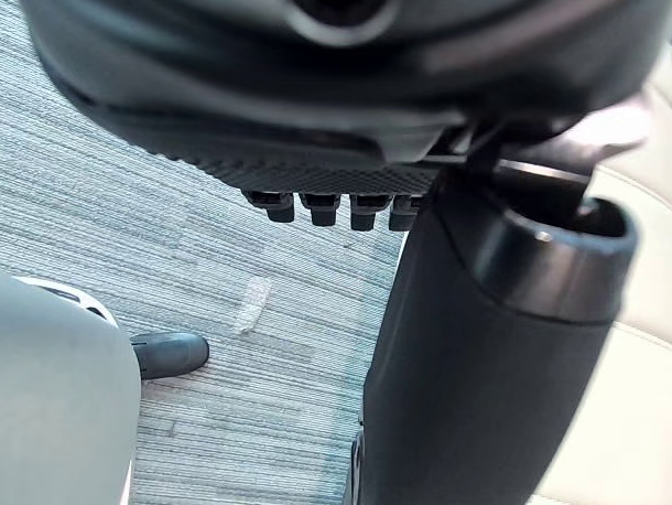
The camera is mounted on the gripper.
Report the depth value at the finely ribbed black strip near (317,170).
=> 68mm
how far between the spot at pixel (637,334) and the finely ribbed black strip near (317,170)
=> 485mm
What's the depth to the spot at pixel (8,73)?
=> 554mm
Tell me the distance between the spot at pixel (277,414) and the spot at pixel (168,258).
=> 338mm
For this image, determine the depth of the spot at pixel (168,258).
=> 580mm
is the camera less than 1300mm away from the spot at pixel (277,414)
=> yes
how much further back is the spot at pixel (313,230) compared to the spot at pixel (637,334)
=> 315mm
Tell me the distance between the camera and the spot at pixel (284,412).
=> 604mm
